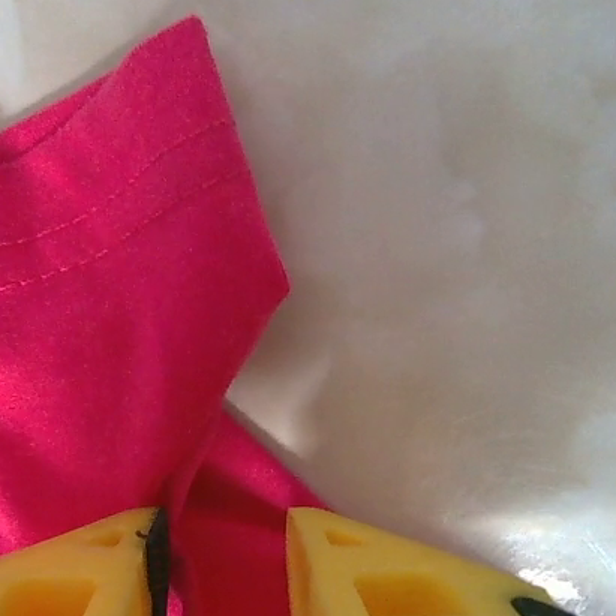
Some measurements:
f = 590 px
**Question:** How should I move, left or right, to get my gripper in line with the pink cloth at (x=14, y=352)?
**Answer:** left

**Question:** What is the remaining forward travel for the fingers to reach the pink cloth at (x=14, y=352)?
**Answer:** 0.5 in

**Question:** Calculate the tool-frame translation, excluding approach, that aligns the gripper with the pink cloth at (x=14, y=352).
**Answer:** 1.3 in left, then 1.0 in up

